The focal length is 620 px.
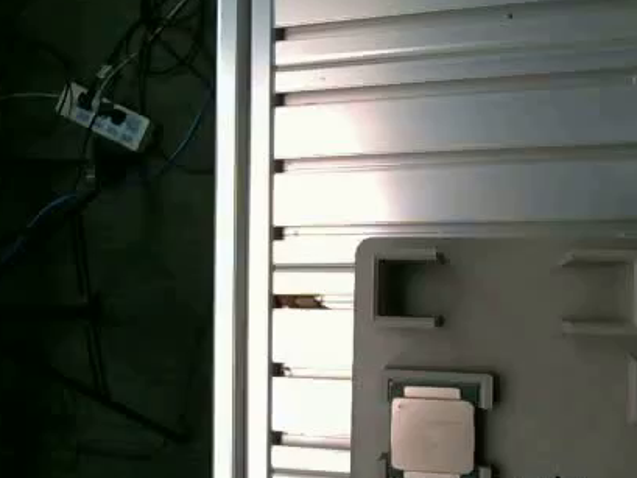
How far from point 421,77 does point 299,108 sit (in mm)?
71

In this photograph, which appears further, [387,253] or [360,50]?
[360,50]

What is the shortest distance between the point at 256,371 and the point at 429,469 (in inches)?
4.46

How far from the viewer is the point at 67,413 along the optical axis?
134.9 centimetres

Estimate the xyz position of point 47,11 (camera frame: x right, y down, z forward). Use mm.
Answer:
(-626, -525, 1454)

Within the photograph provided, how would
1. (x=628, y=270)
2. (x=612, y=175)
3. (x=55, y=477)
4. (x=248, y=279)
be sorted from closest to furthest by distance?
(x=628, y=270) → (x=612, y=175) → (x=248, y=279) → (x=55, y=477)

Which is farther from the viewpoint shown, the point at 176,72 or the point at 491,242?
the point at 176,72

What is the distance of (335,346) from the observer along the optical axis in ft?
1.146

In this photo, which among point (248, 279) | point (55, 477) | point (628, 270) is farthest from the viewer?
point (55, 477)

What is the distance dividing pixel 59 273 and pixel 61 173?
0.227m

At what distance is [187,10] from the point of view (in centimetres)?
135.9

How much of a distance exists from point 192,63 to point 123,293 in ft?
1.708

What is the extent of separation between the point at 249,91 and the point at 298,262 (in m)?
0.108

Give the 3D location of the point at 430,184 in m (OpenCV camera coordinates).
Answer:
(0.061, -0.030, 0.340)

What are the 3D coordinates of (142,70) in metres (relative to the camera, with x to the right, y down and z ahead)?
(-0.386, -0.368, 1.377)

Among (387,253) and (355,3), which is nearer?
(387,253)

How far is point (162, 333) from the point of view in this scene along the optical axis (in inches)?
51.89

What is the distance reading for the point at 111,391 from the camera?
133.3 cm

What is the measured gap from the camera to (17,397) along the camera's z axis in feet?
4.553

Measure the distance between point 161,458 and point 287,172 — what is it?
1091 mm

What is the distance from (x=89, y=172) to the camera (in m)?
1.389

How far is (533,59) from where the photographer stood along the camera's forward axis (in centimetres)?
33.0

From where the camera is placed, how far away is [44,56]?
4.753ft
